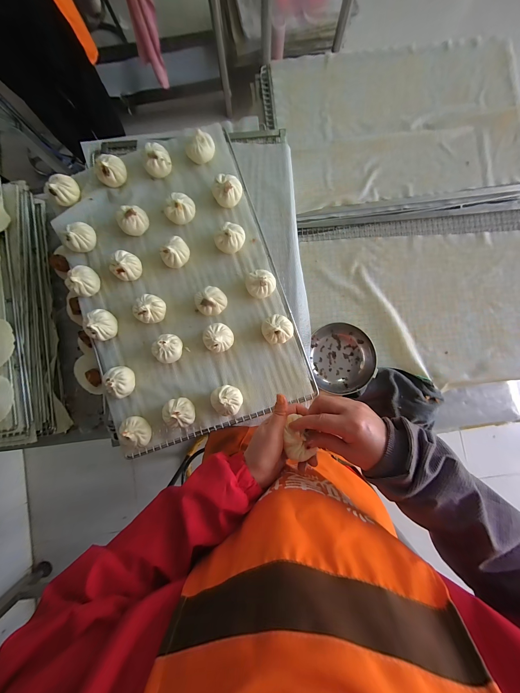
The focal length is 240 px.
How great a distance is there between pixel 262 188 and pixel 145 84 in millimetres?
1475

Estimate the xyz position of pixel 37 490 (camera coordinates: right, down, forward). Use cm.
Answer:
(-128.4, 82.8, 137.9)

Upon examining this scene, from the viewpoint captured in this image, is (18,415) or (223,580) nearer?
(223,580)

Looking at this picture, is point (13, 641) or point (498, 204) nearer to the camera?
point (13, 641)

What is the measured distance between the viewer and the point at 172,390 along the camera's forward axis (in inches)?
18.53

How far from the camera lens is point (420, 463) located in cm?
25.8

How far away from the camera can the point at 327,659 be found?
13.9 cm

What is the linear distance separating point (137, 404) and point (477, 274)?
2.624 ft

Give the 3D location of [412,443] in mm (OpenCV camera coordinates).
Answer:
(171, 109, 269)

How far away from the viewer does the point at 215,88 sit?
1.33 m

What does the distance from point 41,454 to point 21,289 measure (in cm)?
137.5

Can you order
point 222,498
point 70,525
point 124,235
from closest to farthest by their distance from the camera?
point 222,498 → point 124,235 → point 70,525

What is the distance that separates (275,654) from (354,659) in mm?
46

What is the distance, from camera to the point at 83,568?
0.26 metres

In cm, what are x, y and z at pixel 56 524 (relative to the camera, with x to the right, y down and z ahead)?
(-118.4, 103.8, 139.4)

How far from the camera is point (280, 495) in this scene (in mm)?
286

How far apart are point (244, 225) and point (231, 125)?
234mm

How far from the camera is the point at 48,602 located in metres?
0.25

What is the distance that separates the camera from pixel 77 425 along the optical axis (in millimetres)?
603

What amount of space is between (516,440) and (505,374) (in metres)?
1.34

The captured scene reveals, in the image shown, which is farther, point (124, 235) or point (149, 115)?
point (149, 115)

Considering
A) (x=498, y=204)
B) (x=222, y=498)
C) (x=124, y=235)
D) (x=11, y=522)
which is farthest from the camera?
(x=11, y=522)

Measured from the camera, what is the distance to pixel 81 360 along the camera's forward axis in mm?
611
